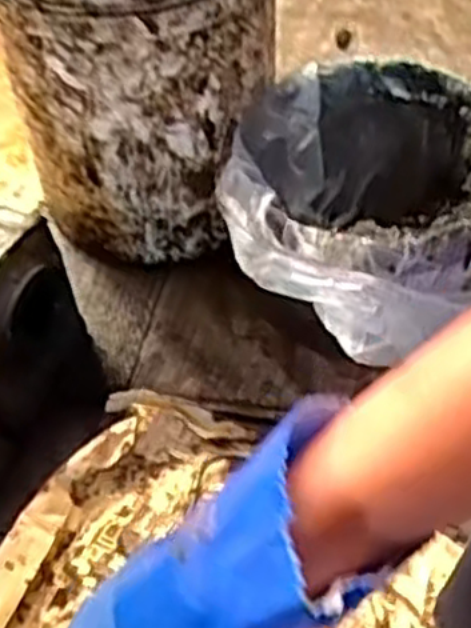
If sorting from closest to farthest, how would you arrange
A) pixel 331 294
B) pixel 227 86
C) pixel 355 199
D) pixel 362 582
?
pixel 362 582, pixel 331 294, pixel 227 86, pixel 355 199

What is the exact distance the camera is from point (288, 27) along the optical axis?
1253 millimetres

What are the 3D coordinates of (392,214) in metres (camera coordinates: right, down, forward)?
(0.174, -0.110, 1.017)

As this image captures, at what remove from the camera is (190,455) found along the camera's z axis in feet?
2.876

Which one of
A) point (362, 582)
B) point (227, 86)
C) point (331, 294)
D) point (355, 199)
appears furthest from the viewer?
point (355, 199)

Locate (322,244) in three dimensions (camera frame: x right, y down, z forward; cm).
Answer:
(7.5, -6.0, 79.9)

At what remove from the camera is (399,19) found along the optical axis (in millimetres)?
1251

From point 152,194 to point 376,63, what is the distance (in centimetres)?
26.7

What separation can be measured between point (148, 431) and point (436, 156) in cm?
41.1

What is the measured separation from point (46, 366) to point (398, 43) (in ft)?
2.153

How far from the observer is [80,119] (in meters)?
0.884

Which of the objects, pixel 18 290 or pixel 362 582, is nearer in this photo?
pixel 362 582

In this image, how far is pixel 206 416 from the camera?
88.5 cm

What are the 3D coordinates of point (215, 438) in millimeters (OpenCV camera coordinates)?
(-19, 119, 879)

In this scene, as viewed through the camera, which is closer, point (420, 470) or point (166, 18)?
point (420, 470)

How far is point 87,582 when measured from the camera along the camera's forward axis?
0.806 metres

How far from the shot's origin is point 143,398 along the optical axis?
0.869 metres

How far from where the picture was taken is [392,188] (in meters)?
0.984

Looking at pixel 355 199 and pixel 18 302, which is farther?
pixel 355 199

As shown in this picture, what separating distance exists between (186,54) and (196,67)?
0.020 meters

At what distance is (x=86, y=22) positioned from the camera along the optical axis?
0.794 metres

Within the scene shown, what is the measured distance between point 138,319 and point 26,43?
29.5 centimetres

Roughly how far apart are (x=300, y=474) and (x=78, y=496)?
20.68 inches
